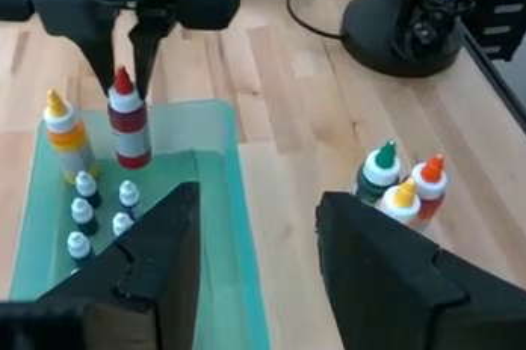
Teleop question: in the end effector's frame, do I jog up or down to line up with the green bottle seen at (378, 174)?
down
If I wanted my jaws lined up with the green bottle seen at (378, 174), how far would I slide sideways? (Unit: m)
right by 0.115 m
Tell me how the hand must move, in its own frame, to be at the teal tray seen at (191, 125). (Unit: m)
left by 0.045 m, down by 0.138 m, forward by 0.418 m
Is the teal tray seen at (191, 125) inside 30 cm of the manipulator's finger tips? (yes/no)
no
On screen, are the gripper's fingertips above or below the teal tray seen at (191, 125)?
below
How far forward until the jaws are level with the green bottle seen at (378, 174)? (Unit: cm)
25.7 cm
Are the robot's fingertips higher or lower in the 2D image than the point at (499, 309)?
higher
